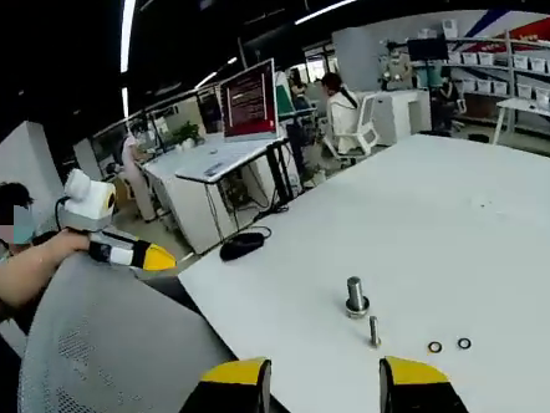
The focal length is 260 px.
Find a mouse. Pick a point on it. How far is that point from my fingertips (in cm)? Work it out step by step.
Where the fingertips would meet: pixel (334, 352), depth ≈ 12.8 cm
Mouse: pixel (245, 243), depth ≈ 59.6 cm
Forward = object depth − fingertip depth = 59.6 − 12.8 = 46.8 cm
Right of the fingertips ≈ -16.6 cm
Down from the fingertips ≈ -6.1 cm
Total distance = √(forward² + right² + down²) = √(46.8² + (-16.6)² + (-6.1)²) = 50.0 cm
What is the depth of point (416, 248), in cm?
48.3
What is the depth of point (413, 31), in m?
3.890
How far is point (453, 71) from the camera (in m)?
4.153
